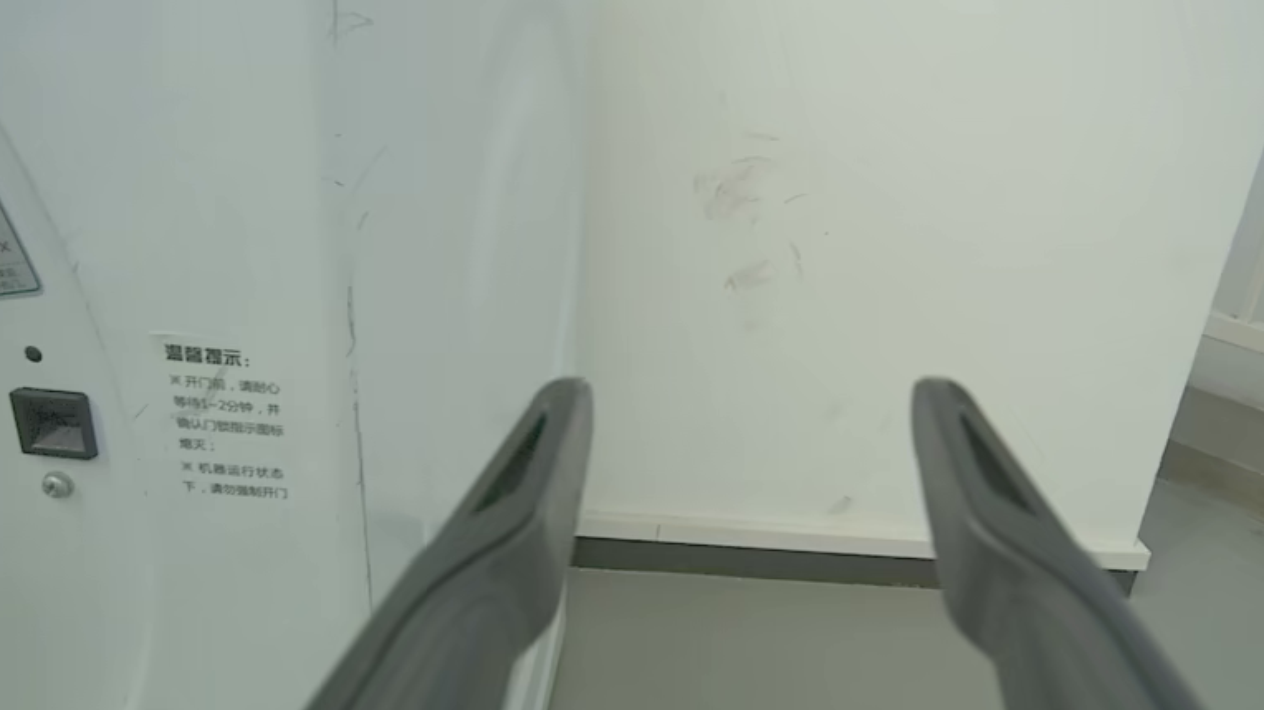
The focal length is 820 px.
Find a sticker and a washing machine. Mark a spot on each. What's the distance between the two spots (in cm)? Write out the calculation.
Sticker: at (225, 417), depth ≈ 22.9 cm
Washing machine: at (138, 28), depth ≈ 19.0 cm
Offset across the image ≈ 9.5 cm
Depth offset = 22.9 - 19.0 = 3.9 cm
Total distance = sqrt(offset across the image^2 + depth offset^2) = sqrt(9.5^2 + 3.9^2) = 10.3 cm
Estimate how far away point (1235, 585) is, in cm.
107.0
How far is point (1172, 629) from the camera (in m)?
0.970
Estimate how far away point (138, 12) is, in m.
0.188
